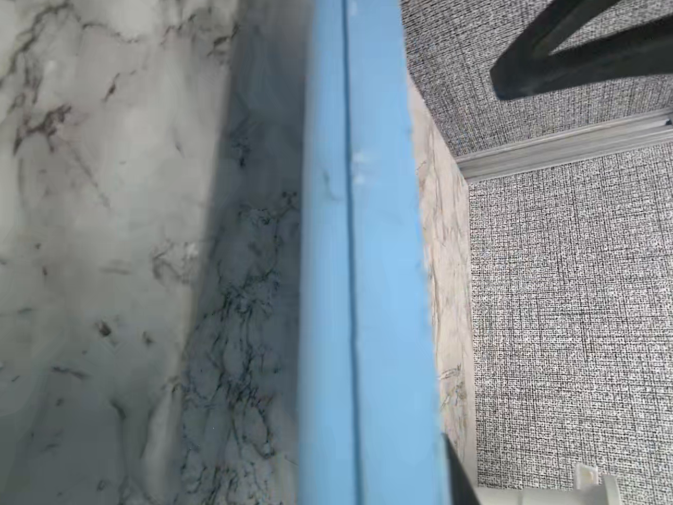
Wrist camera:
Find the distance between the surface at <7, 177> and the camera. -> Estimated at 12.1 centimetres.
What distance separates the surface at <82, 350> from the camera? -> 12.9 centimetres from the camera.
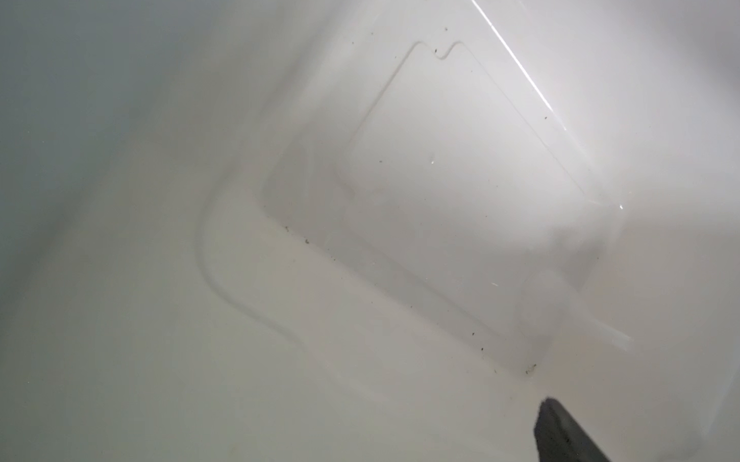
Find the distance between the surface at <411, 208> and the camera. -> Estimated at 22.4 centimetres.
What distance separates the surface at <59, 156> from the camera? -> 17.2 centimetres from the camera.
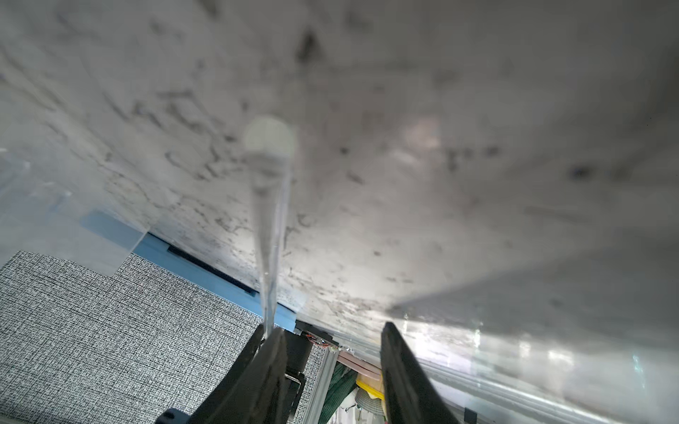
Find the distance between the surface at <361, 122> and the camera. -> Estimated at 2.6 centimetres.
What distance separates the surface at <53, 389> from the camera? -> 51.5 centimetres from the camera.
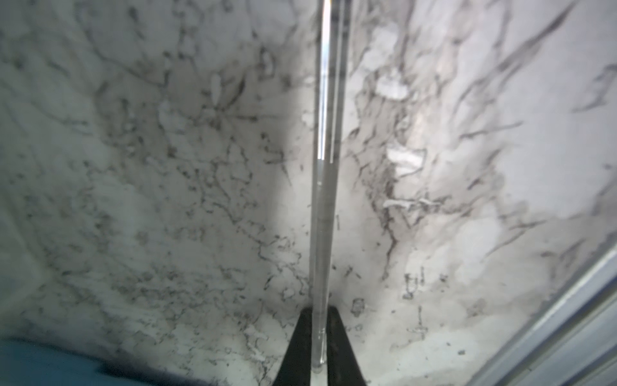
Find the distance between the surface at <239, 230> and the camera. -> Estimated at 7.8 centimetres.
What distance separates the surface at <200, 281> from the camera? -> 9.1 centimetres from the camera.
